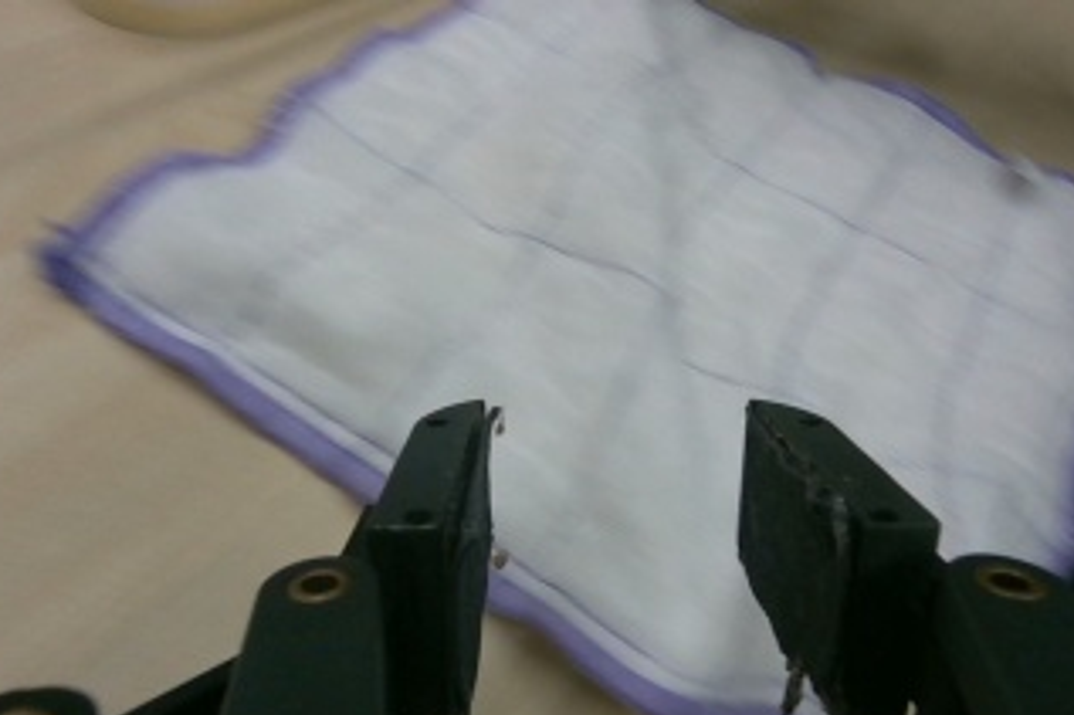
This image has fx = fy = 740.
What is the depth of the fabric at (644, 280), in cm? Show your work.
Actual span ≈ 25.0 cm
Opposite edges: (343, 65), (1043, 565)
Apparent span = √((1043 - 343)² + (565 - 65)²) = 860 px
Distance from the camera = focal length × actual span / apparent span = 740 × 25.0 / 860 = 21.5 cm
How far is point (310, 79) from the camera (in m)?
0.232
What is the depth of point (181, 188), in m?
0.194
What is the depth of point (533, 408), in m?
0.176
